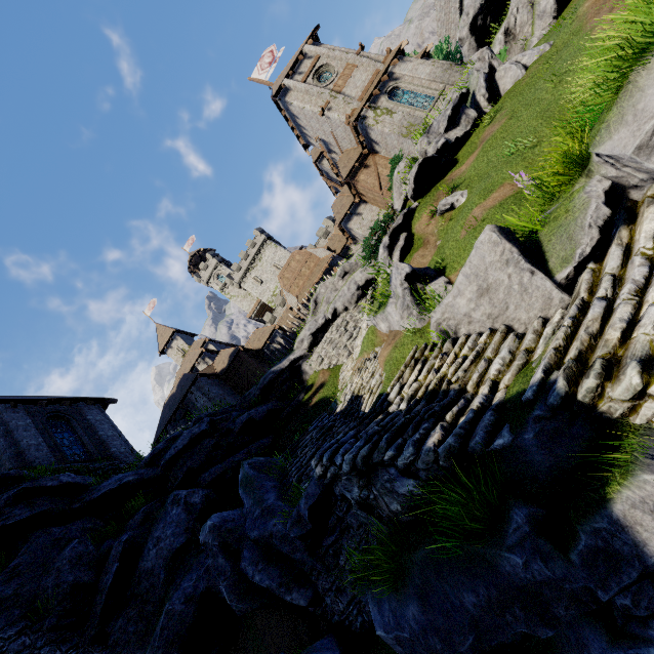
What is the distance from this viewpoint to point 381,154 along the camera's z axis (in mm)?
27714

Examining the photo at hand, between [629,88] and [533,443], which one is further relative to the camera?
[629,88]

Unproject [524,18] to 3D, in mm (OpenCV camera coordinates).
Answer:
(10058, -15688, 16695)

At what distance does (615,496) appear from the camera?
8.45 feet

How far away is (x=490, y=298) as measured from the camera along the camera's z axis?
20.3ft

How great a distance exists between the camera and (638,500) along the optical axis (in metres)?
2.49

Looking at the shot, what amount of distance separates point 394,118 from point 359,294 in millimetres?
14294

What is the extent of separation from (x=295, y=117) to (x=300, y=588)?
34.8m

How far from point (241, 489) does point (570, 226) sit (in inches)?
445

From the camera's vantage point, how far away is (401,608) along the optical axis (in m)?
4.44

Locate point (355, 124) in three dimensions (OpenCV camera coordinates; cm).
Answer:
(216, -1538, 2492)

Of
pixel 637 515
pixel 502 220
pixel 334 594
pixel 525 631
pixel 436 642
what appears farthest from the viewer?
pixel 502 220

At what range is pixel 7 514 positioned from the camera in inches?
468

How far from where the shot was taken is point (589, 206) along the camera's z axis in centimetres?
483

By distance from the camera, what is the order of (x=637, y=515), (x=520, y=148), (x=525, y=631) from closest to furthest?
1. (x=637, y=515)
2. (x=525, y=631)
3. (x=520, y=148)

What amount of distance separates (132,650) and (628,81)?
58.7 feet

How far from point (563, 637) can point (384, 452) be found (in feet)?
8.73

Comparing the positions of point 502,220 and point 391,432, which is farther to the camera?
point 502,220

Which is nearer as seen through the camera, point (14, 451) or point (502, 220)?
point (502, 220)

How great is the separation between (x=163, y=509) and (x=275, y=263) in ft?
159

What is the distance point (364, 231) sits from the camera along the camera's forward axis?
30325 mm

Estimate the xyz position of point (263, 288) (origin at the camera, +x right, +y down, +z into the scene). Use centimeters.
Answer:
(-1110, -680, 5794)

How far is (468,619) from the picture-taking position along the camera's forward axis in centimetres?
346
